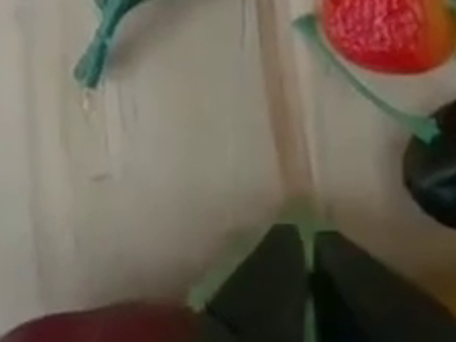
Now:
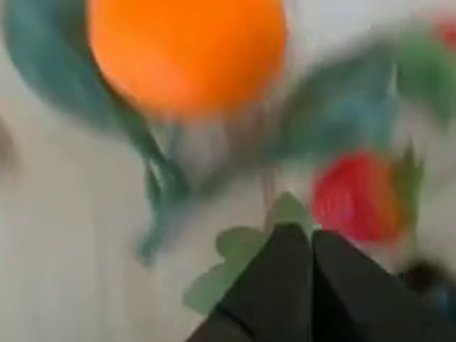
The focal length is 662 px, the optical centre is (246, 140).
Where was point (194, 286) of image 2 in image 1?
[157, 128]
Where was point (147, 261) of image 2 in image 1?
[91, 89]
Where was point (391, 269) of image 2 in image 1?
[427, 111]
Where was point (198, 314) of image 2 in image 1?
[159, 162]
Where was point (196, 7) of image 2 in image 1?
out of view
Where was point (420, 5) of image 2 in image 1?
out of view
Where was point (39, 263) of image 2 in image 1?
out of view
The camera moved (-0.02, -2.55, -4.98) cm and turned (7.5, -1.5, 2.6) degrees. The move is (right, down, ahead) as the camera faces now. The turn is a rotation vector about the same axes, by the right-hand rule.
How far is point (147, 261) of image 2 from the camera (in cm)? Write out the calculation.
Same point in image 1: (91, 89)
Lens distortion: small
Without the rotation = (91, 89) rotated by (-7.5, 1.5, -2.6) degrees = (109, 182)
Shift in y = 182 − 261 = -79 px
Pixels from centre = 182 − 140 = 42 px
Depth = (focal length × move down − pixels from centre × move ahead) / shift = (662 × (-2.55) − 42 × (-4.98)) / (-79) = (-1688.1 − (-209.16)) / (-79) = -1478.94 / (-79) = 18.7 cm
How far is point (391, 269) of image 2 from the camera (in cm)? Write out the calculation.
Same point in image 1: (427, 111)
Lens distortion: small
Without the rotation = (427, 111) rotated by (-7.5, 1.5, -2.6) degrees = (447, 189)
Shift in y = 189 − 269 = -80 px
Pixels from centre = 189 − 140 = 49 px
Depth = (focal length × move down − pixels from centre × move ahead) / shift = (662 × (-2.55) − 49 × (-4.98)) / (-80) = (-1688.1 − (-244.02)) / (-80) = -1444.08 / (-80) = 18.1 cm
